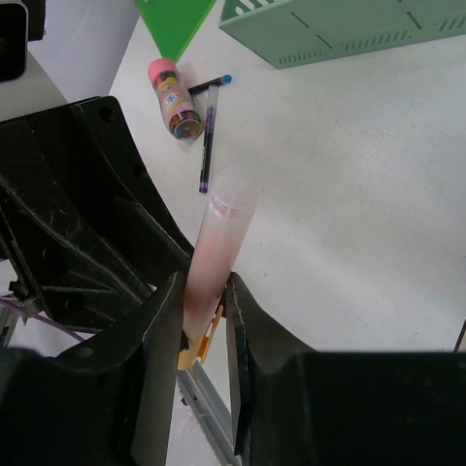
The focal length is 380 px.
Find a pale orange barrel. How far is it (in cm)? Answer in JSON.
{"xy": [220, 233], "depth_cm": 11.6}
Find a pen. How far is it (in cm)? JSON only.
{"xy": [206, 136], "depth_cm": 48.0}
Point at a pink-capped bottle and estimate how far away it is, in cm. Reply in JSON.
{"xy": [174, 97], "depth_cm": 48.7}
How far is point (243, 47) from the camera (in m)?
0.468
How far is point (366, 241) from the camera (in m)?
0.305
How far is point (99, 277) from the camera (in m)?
0.172
